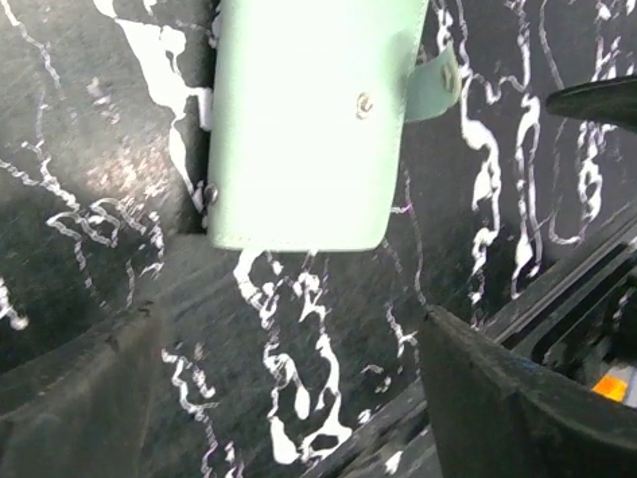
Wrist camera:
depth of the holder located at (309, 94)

Close to 19cm.

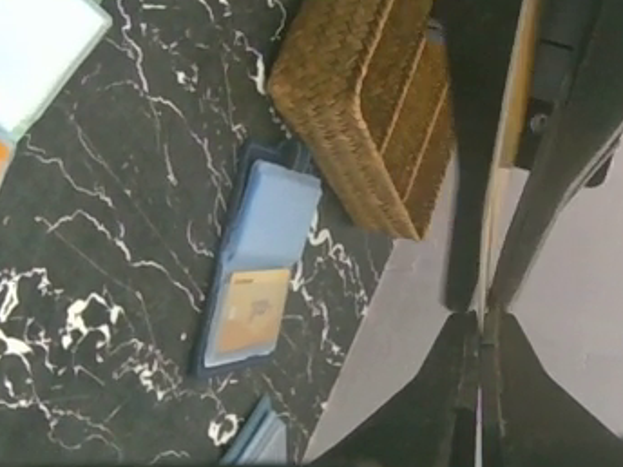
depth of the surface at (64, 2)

Close to 33cm.

